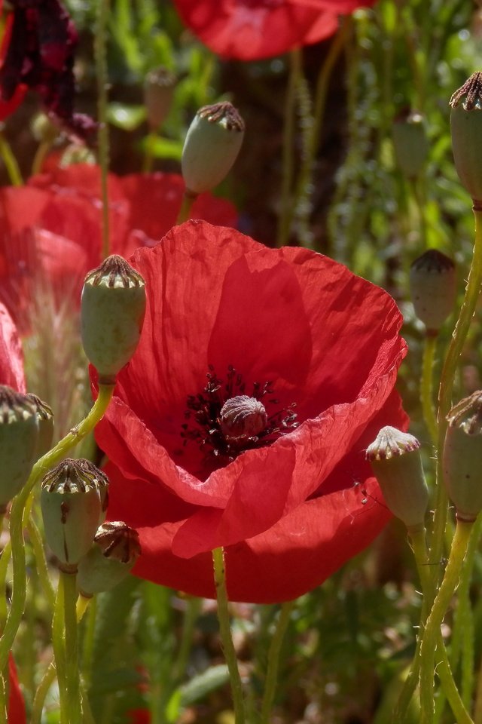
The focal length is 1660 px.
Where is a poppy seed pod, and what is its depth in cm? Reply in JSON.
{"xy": [112, 316], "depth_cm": 23.2}
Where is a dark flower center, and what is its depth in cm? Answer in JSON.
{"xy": [235, 416], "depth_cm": 27.5}
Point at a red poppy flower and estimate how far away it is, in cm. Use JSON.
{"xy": [250, 415], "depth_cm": 27.6}
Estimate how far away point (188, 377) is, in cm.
28.7
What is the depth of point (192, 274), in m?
0.273
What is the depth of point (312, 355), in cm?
28.1
